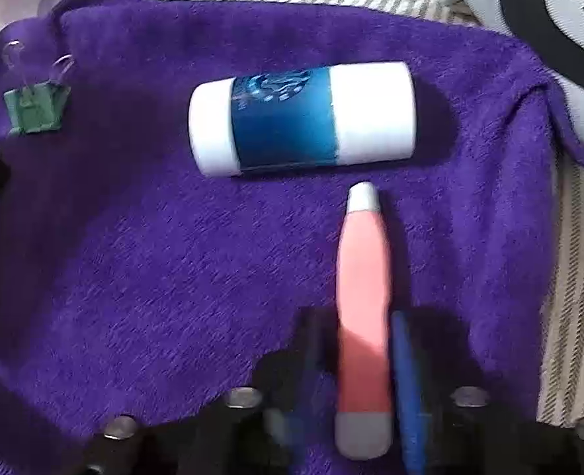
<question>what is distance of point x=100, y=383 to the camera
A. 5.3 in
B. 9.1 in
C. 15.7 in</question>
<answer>A</answer>
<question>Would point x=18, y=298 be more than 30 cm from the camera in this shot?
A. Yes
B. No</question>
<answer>B</answer>
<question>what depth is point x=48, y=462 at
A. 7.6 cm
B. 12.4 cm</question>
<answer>B</answer>
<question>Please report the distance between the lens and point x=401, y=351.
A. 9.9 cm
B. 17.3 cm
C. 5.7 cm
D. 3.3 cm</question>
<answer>A</answer>
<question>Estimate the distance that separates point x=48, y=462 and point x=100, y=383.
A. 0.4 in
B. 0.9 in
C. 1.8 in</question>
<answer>C</answer>
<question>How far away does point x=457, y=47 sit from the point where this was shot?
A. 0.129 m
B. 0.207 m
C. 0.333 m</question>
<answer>A</answer>
